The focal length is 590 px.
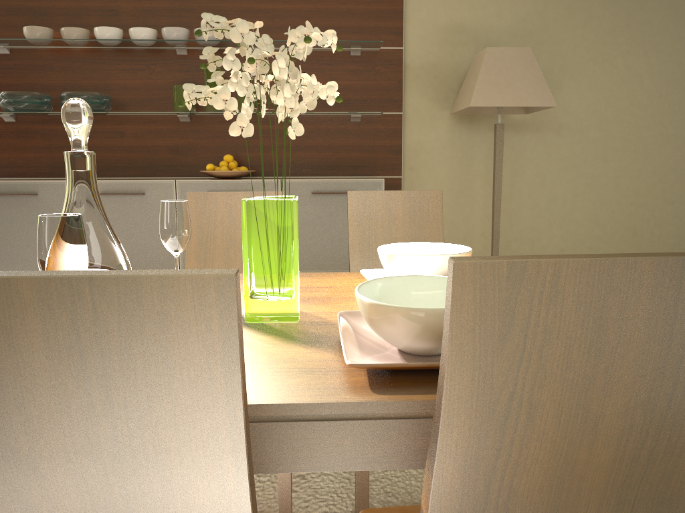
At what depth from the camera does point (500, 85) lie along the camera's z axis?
335 centimetres

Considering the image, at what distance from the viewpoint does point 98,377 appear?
0.50m

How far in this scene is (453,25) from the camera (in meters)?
3.79

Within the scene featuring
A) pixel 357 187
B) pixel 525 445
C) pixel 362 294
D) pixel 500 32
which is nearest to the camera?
pixel 525 445

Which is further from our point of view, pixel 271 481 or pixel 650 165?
pixel 650 165

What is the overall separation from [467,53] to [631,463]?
3.56m

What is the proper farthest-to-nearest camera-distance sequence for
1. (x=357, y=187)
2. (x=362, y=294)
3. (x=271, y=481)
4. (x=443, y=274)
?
(x=357, y=187) > (x=271, y=481) > (x=443, y=274) > (x=362, y=294)

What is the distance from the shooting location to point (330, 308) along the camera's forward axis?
1323 millimetres

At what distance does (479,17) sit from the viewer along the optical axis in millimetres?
3792

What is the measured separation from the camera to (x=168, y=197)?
3486 mm

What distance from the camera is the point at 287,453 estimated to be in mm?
805

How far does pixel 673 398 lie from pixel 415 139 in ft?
11.2

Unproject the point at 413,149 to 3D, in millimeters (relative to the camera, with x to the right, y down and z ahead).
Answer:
(463, -705, 3894)

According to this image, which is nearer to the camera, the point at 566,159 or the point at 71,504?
the point at 71,504

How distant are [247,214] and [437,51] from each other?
3.03 meters

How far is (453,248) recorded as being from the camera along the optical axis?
1538mm

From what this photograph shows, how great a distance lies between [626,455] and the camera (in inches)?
25.2

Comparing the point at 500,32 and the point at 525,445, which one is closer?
the point at 525,445

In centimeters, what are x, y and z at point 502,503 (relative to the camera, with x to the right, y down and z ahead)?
(18, 27, 65)

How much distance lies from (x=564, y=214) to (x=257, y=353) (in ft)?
11.3

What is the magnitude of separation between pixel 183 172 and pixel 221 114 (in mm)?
471

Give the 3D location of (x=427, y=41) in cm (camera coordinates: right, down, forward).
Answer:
(55, -138, 380)

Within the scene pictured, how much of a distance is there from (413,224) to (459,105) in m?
1.70
